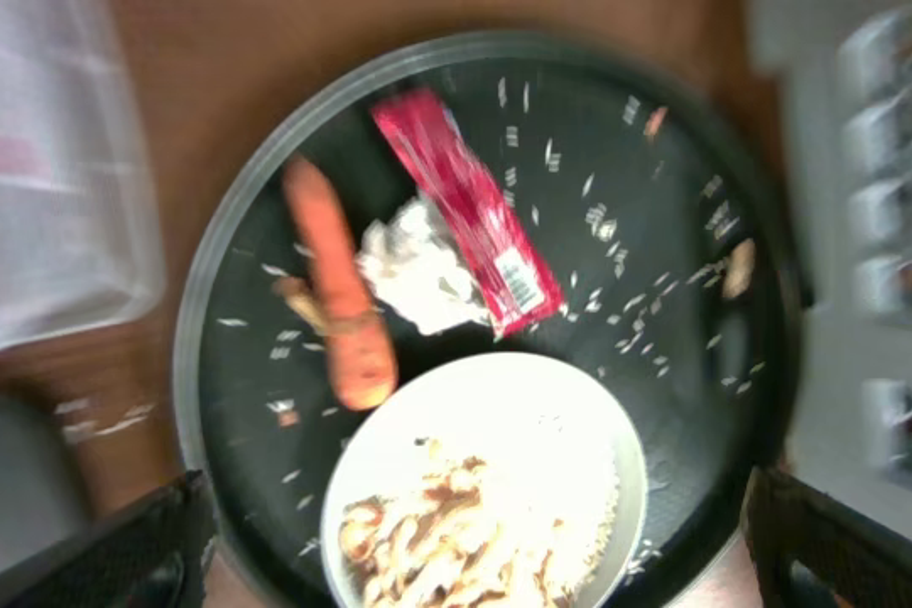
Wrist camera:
Between the round tray at x=703, y=379 and the image centre, which has the smaller pixel x-coordinate, the object or the centre?
The centre.
Suppose a camera move to centre the round tray at x=703, y=379 is too large. Which side of centre will the round tray at x=703, y=379 end up on, right or left?
Left.
Reading the camera's view from left to right, is the gripper reached before the carrot?
No.
